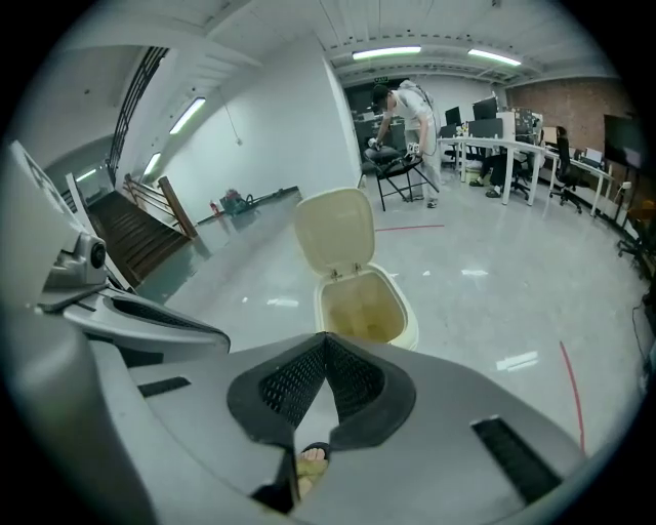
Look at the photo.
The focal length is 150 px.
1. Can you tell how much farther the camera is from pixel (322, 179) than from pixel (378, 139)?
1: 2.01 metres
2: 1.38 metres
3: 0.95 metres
3
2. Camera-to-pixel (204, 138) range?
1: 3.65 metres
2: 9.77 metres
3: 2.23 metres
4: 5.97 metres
3
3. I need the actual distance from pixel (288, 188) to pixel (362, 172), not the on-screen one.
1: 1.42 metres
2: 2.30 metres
2
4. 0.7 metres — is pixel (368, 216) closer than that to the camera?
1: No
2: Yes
2
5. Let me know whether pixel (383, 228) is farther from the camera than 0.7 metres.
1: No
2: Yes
2
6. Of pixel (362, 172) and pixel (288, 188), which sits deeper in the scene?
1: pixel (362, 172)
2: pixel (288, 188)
1
